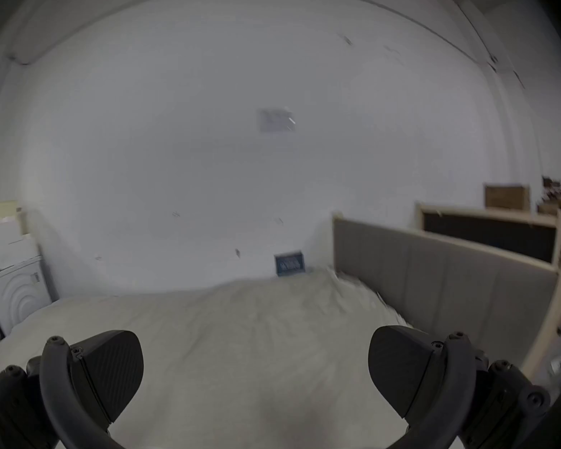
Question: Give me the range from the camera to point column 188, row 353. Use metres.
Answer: Around 0.545 m

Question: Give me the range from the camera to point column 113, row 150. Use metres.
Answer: Around 0.960 m

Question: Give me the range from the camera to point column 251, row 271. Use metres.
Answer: Around 1.236 m

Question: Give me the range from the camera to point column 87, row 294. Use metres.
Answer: Around 0.981 m

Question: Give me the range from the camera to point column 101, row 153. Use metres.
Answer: Around 0.937 m

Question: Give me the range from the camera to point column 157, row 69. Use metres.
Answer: Around 0.955 m

